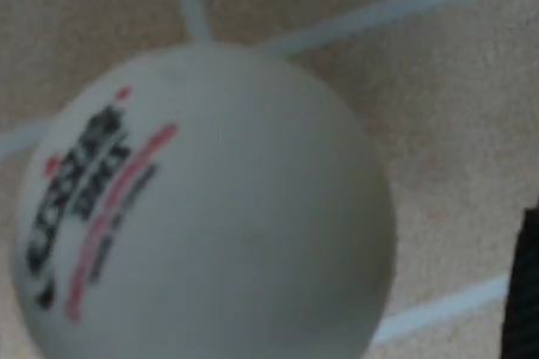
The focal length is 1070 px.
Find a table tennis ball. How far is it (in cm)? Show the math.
Location: (205, 247)
Endpoints: (16, 240), (394, 240)
Span in pixels = 394 - 16 = 378 px
Physical span ≈ 3.7 cm
Depth = focal length * physical span / span in pixels = 1070 * 3.7 / 378 = 10.5 cm
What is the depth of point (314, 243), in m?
0.10
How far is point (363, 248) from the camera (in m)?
0.10
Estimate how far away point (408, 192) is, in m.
0.14
